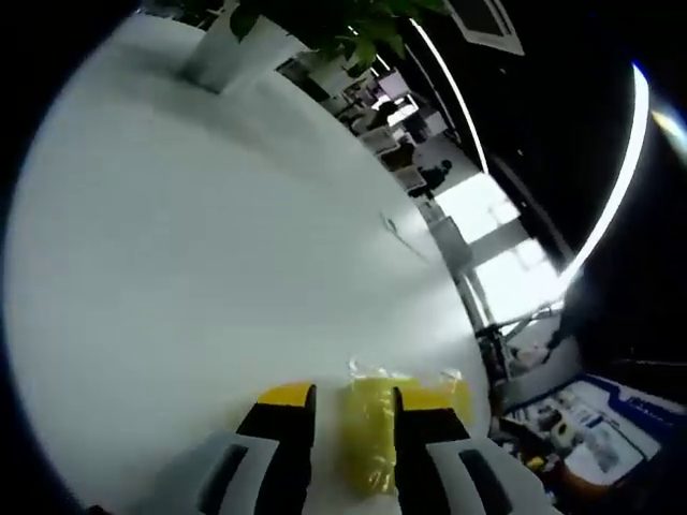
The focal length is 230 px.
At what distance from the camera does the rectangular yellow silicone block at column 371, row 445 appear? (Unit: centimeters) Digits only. 11.6
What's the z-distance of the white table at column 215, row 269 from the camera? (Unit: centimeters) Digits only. 12.1
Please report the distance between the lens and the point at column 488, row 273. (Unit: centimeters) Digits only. 424.0
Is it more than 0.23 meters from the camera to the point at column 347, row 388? no
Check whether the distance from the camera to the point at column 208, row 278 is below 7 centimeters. no
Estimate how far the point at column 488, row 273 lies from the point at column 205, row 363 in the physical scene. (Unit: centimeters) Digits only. 507.3
